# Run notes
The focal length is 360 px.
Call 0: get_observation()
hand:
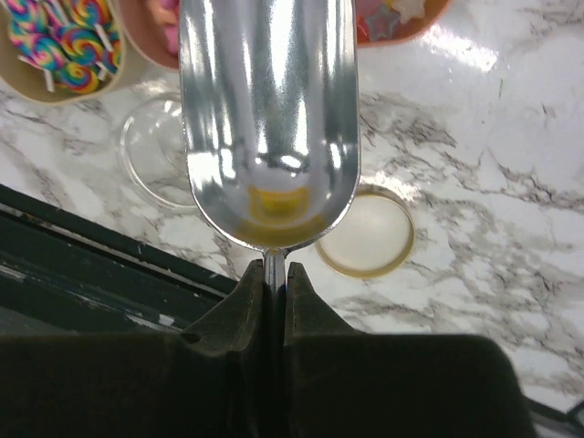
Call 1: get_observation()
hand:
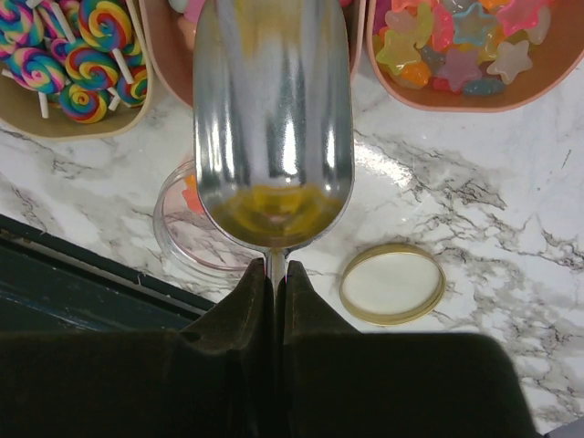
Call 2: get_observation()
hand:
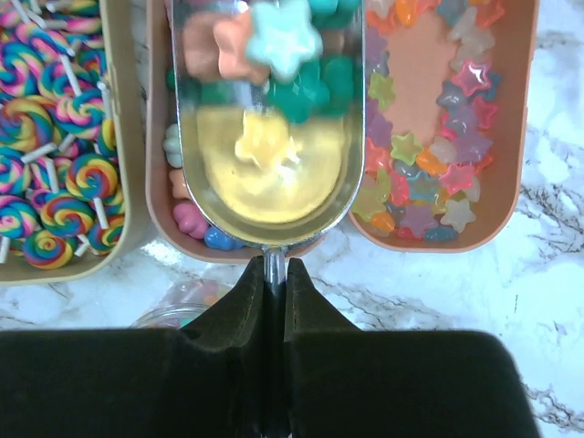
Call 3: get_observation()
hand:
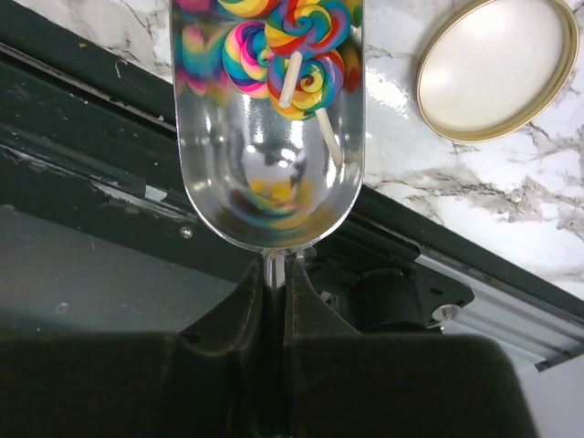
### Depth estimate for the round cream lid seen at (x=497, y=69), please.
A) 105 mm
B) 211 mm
B

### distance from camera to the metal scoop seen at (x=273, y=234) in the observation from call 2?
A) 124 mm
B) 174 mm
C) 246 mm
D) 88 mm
A

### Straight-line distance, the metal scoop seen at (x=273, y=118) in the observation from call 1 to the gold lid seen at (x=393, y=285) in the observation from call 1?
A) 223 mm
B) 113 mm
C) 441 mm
A

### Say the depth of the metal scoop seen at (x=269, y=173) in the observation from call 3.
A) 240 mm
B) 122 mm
B

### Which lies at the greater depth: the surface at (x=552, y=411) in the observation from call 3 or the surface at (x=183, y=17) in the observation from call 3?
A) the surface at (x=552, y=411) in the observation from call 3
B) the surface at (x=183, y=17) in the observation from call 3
A

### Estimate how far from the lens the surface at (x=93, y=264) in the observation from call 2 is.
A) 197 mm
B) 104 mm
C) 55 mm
A

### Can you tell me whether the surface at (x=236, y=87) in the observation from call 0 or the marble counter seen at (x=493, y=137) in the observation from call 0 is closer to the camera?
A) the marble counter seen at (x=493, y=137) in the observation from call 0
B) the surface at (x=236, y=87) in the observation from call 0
B

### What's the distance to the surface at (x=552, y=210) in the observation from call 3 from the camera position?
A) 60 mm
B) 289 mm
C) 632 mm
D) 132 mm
B

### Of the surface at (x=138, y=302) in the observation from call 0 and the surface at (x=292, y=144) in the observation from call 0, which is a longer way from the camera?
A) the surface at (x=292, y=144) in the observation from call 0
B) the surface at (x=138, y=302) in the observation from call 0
B

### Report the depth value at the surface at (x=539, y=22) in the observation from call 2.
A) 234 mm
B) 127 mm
A

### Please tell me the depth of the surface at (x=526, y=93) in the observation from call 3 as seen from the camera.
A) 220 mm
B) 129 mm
A

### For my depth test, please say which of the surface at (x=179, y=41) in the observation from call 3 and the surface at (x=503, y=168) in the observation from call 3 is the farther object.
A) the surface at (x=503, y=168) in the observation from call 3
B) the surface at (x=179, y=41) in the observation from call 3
A

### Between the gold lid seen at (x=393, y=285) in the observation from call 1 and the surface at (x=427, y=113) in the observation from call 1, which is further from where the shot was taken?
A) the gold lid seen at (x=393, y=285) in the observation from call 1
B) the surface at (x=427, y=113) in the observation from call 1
A

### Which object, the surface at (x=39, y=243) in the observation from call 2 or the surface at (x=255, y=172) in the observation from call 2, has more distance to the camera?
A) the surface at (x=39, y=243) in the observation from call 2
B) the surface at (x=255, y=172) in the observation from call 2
A

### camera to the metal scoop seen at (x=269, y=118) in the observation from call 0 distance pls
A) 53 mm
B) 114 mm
B

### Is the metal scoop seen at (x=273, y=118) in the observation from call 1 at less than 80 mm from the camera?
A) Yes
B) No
B

